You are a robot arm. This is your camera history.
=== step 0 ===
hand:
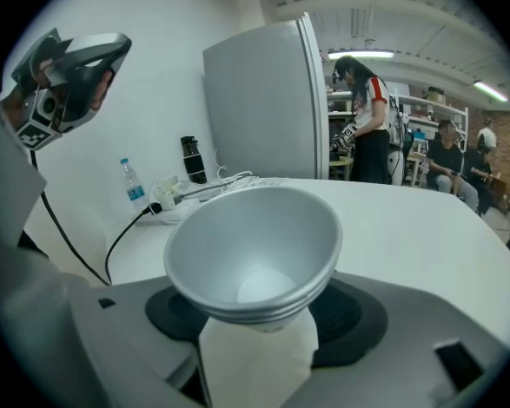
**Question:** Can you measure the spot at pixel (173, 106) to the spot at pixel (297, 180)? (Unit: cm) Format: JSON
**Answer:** {"answer_cm": 71.3}

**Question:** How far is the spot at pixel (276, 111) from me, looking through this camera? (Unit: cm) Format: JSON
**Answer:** {"answer_cm": 49.7}

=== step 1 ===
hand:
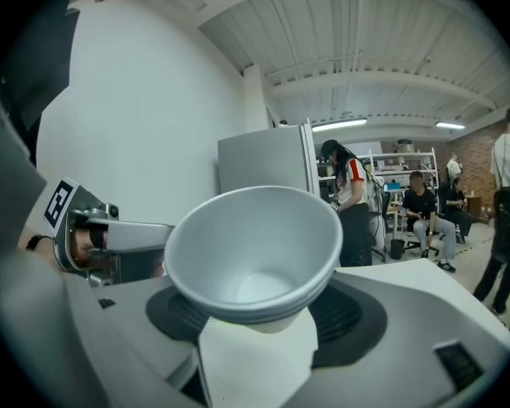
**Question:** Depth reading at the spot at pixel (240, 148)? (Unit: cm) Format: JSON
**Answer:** {"answer_cm": 73.2}

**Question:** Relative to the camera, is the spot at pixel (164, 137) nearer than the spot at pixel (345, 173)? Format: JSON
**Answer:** {"answer": true}

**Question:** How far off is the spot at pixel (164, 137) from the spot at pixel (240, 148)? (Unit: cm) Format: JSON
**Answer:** {"answer_cm": 42.4}

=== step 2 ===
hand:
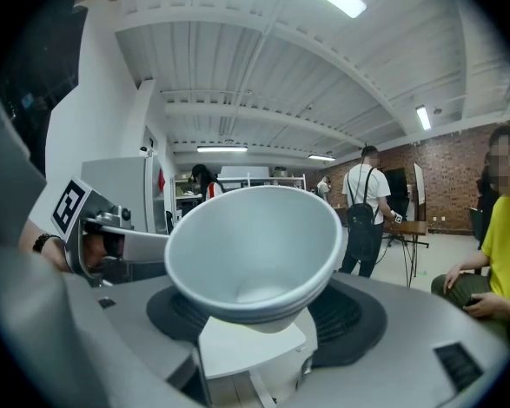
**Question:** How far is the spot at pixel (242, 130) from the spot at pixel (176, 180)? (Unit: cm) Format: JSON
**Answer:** {"answer_cm": 209.2}

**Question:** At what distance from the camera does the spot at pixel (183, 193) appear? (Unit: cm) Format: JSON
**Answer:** {"answer_cm": 324.4}

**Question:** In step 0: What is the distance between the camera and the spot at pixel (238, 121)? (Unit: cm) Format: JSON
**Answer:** {"answer_cm": 57.6}

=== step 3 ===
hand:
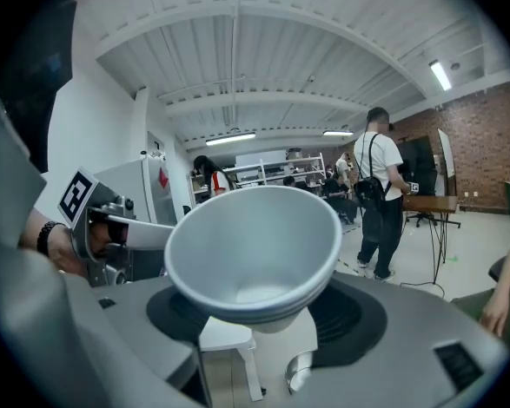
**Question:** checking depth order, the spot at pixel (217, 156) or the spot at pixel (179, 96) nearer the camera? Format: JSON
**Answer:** {"answer": "spot at pixel (179, 96)"}

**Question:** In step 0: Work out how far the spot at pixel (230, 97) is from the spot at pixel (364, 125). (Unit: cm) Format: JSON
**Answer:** {"answer_cm": 96.2}

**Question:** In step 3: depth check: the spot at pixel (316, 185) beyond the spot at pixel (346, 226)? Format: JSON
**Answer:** {"answer": true}

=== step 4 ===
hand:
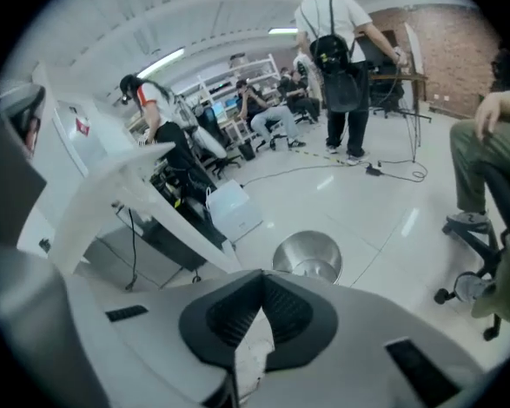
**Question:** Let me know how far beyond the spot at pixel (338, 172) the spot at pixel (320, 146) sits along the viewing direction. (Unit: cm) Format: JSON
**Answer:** {"answer_cm": 52.0}

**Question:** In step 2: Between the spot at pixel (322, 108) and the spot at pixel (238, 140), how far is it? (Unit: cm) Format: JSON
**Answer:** {"answer_cm": 232.9}

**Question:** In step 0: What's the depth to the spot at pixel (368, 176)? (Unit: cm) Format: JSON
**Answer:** {"answer_cm": 80.0}

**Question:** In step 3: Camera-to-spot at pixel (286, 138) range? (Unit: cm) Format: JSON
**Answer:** {"answer_cm": 406.1}

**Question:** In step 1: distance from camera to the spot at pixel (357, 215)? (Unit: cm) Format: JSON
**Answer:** {"answer_cm": 96.7}

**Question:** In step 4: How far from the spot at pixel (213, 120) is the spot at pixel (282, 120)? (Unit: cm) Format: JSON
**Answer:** {"answer_cm": 102.4}

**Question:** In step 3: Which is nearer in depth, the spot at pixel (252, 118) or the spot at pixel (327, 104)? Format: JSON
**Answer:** {"answer": "spot at pixel (327, 104)"}

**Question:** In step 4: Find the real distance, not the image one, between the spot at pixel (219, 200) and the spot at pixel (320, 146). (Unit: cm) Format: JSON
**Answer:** {"answer_cm": 149.3}

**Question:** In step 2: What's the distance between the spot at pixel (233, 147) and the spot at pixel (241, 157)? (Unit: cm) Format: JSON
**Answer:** {"answer_cm": 115.7}

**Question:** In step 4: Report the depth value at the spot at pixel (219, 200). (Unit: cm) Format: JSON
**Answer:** {"answer_cm": 105.2}

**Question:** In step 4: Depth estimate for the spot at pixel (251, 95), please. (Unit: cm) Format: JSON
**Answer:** {"answer_cm": 172.2}

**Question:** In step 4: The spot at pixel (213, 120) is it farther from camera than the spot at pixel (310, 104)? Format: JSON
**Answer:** {"answer": false}

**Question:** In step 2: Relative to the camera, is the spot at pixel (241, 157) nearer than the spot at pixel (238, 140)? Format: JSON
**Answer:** {"answer": false}

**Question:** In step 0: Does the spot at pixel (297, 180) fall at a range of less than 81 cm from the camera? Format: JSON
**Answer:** {"answer": true}

